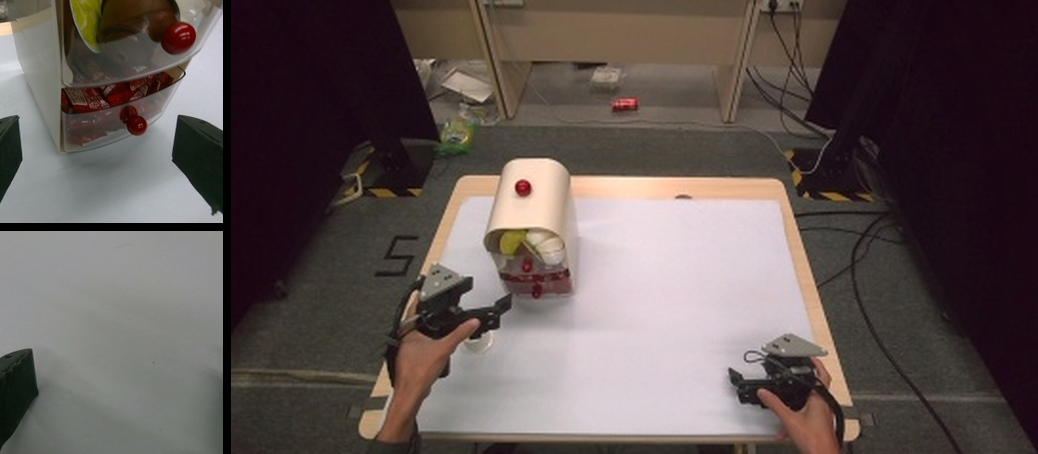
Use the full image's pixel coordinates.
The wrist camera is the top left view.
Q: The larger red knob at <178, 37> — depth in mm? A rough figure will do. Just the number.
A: 110
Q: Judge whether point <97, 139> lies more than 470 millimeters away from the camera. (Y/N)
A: N.
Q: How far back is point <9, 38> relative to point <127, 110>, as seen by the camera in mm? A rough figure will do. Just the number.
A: 146
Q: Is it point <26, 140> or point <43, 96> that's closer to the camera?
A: point <43, 96>
